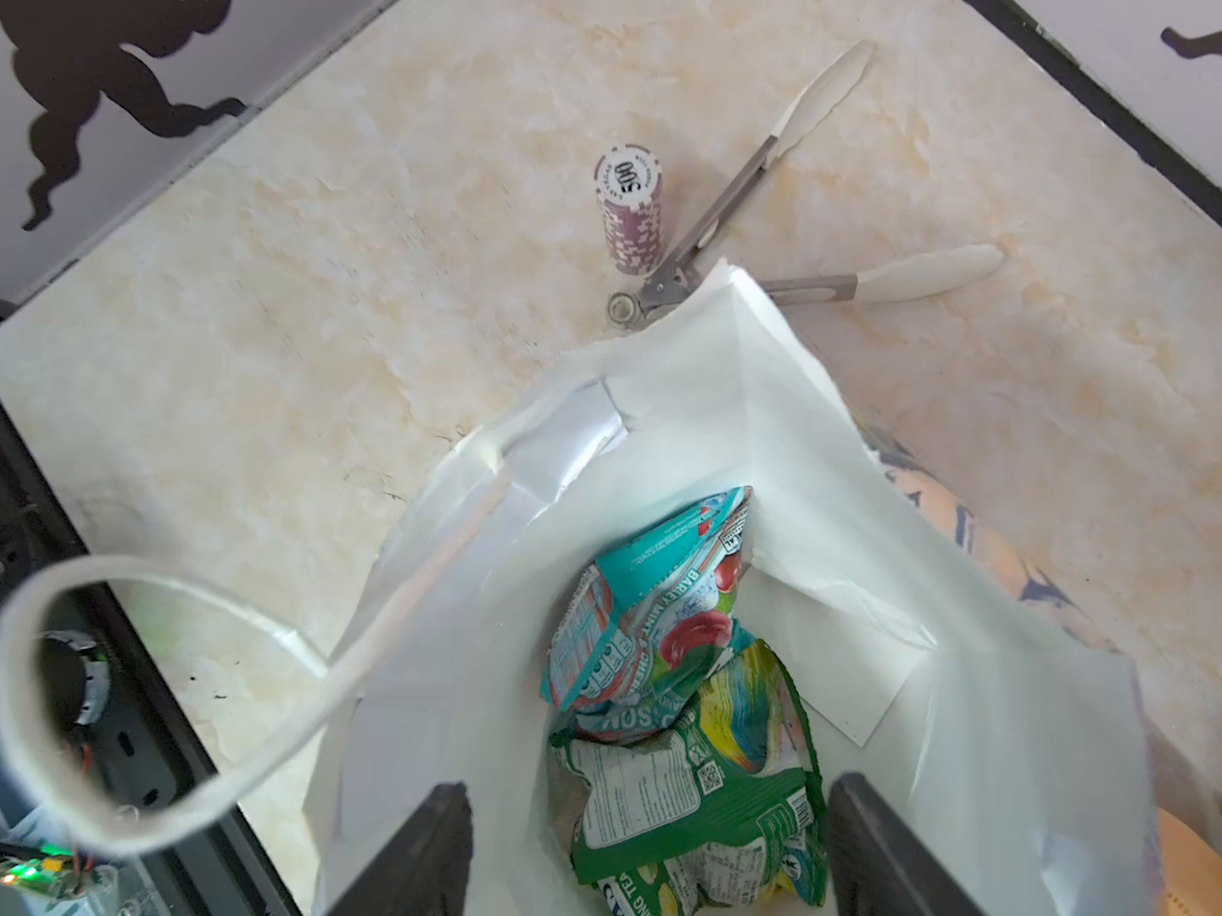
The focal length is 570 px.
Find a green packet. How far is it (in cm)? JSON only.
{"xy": [717, 782], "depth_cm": 28.4}
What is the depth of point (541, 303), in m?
0.39
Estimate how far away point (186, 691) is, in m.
0.36
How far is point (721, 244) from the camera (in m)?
0.39
